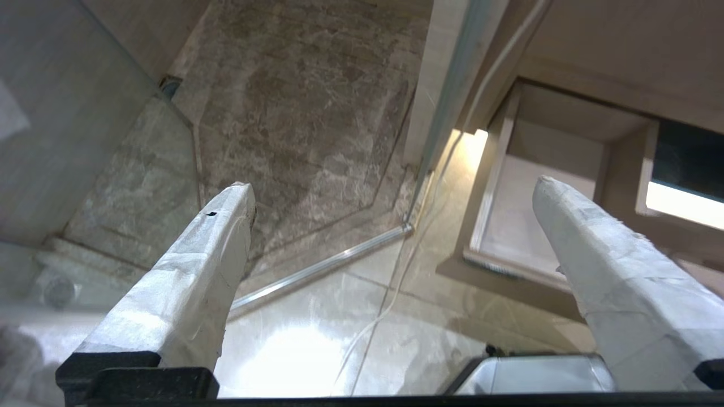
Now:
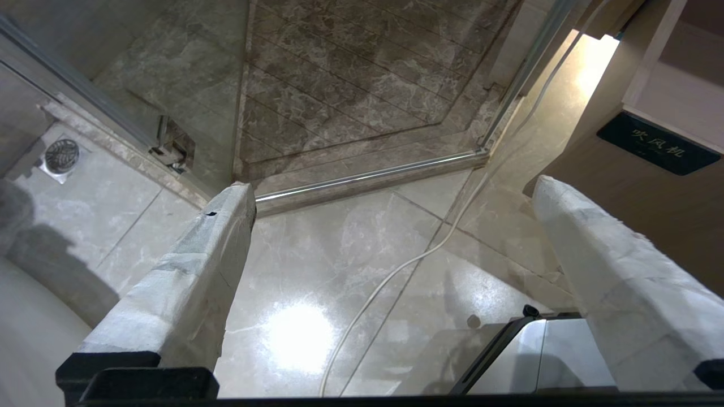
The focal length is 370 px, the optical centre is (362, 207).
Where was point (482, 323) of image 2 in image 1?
[434, 368]
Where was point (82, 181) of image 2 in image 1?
[80, 315]
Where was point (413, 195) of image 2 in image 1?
[361, 271]
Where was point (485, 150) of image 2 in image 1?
[409, 225]
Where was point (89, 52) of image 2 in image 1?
[62, 204]
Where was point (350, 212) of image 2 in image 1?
[313, 296]
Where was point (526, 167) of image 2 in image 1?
[446, 228]
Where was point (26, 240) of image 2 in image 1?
[41, 379]
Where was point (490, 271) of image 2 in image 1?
[431, 321]
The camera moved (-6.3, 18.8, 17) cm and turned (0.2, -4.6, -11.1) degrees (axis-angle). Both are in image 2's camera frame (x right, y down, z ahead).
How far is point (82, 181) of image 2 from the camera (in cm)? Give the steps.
In image 1: (80, 315)
Lens distortion: small
Corrected for the turn = (80, 315) rotated by (-0.2, 4.6, 11.1) degrees = (110, 260)
Shift in y = 260 − 181 = 79 px
Pixels from centre = 260 − 207 = 53 px
Depth = (focal length × move down − pixels from centre × move ahead) / shift = (370 × 18.8 − 53 × 17) / 79 = (6956 − 901) / 79 = 6055 / 79 = 76.6 cm
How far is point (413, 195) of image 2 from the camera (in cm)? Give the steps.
In image 1: (361, 271)
Lens distortion: small
Corrected for the turn = (361, 271) rotated by (-0.2, 4.6, 11.1) degrees = (378, 274)
Shift in y = 274 − 195 = 79 px
Pixels from centre = 274 − 207 = 67 px
Depth = (focal length × move down − pixels from centre × move ahead) / shift = (370 × 18.8 − 67 × 17) / 79 = (6956 − 1139) / 79 = 5817 / 79 = 73.6 cm
